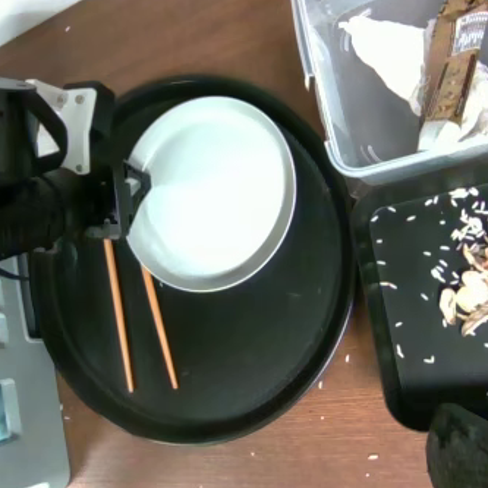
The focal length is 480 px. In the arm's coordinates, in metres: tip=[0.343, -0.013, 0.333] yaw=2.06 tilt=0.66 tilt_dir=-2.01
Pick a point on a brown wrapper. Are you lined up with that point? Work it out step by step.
Brown wrapper: pixel (455, 56)
Going straight down, the gripper lands at: (370, 327)
Gap right in the picture: about 0.067 m
Gap up in the picture: about 0.202 m
Picture right, in the arm's axes = (cos(yaw), sin(yaw)) = (cos(2.06), sin(2.06)) = (-0.470, 0.883)
Picture up, in the arm's axes = (-sin(yaw), cos(yaw)) = (-0.883, -0.470)
Move = gap right * picture right + gap up * picture up = 0.067 * (-0.470, 0.883) + 0.202 * (-0.883, -0.470) = (-0.210, -0.036) m
Target = tip + move = (0.343, -0.013) + (-0.210, -0.036) = (0.133, -0.049) m
Length of the move = sqrt((-0.210)^2 + (-0.036)^2) = 0.213 m
Lined up (within 0.02 m)? 0.213 >= 0.02, so no
